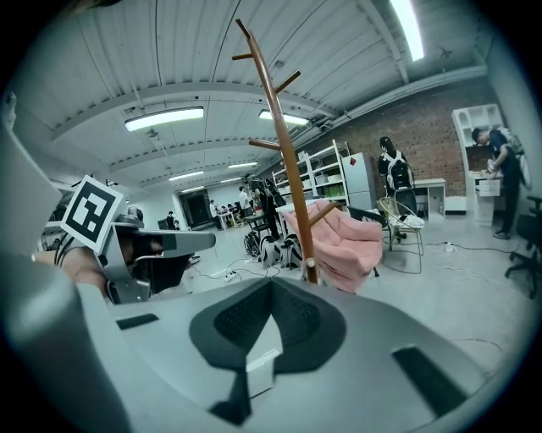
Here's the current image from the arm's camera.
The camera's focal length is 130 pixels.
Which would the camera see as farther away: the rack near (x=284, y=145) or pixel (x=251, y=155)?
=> pixel (x=251, y=155)
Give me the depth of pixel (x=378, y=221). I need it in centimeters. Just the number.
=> 117
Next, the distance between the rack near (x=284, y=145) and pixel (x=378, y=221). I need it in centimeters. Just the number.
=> 148
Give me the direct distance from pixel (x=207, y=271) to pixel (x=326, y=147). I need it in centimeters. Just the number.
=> 416
